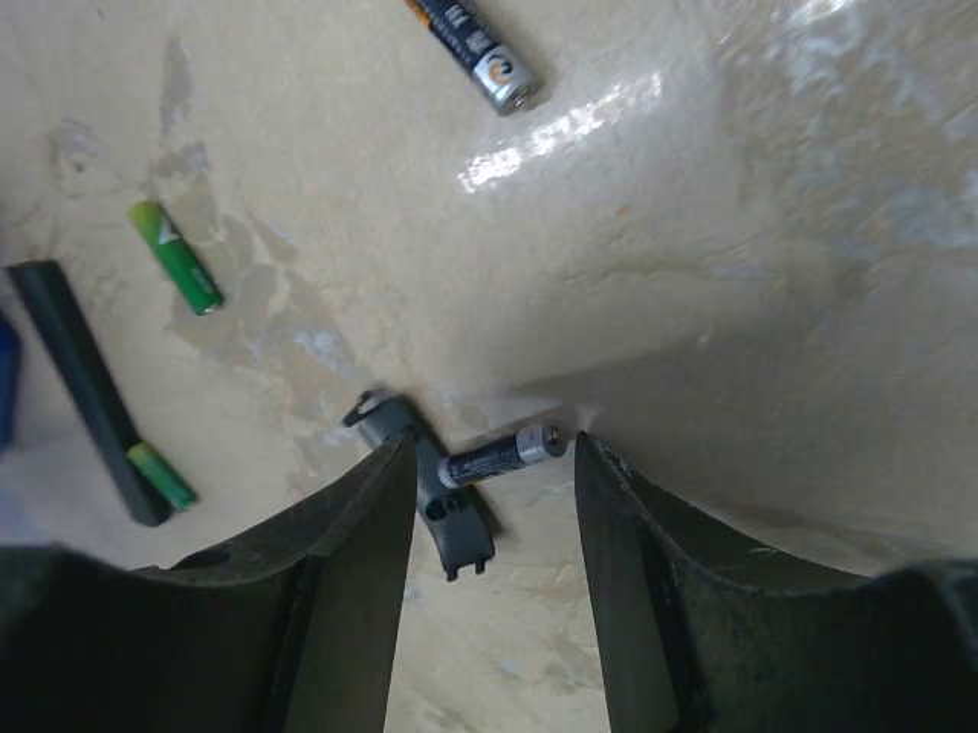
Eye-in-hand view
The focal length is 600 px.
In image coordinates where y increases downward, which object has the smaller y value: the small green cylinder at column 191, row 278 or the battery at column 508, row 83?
The battery
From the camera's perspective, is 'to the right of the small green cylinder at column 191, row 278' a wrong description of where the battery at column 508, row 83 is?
No
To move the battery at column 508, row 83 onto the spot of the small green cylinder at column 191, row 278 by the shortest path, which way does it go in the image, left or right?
Left
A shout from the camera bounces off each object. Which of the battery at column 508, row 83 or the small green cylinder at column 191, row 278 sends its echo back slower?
The small green cylinder
